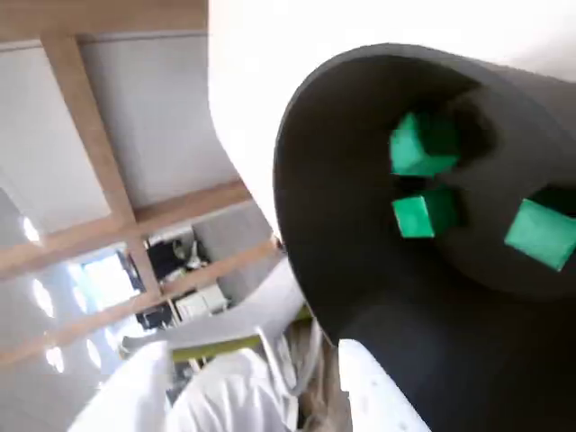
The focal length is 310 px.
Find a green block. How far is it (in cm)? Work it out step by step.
Position in the image: (425, 139)
Edge pixels: (424, 113), (424, 175)
Span in the image = 175 - 113 = 62 px
True span ≈ 3.1 cm
Depth = focal length · true span / span in the image = 310 · 3.1 / 62 = 15.5 cm
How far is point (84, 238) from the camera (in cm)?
74.7
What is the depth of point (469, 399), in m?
0.12
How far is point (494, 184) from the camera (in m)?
0.15
